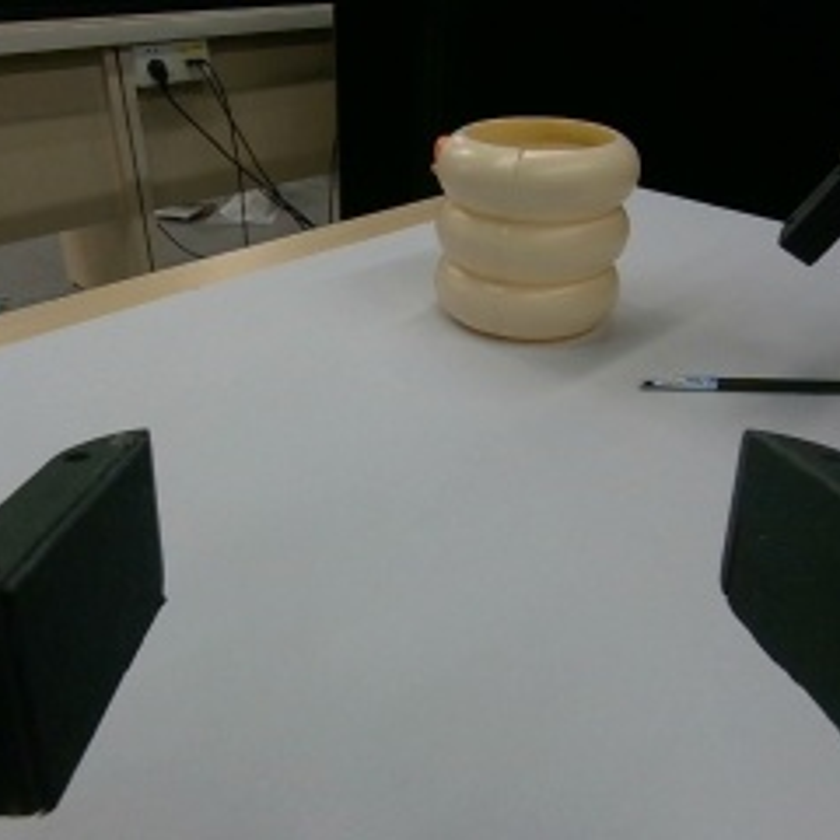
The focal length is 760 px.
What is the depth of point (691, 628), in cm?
24.7
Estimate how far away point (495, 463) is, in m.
0.324
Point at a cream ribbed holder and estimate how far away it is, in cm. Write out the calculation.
Position in the image: (537, 173)
Edges: (435, 227), (628, 227)
Size in the image = 628 - 435 = 193 px
Physical size ≈ 10.0 cm
Depth = focal length × physical size / size in the image = 760 × 10.0 / 193 = 39.4 cm
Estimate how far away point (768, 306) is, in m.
0.470
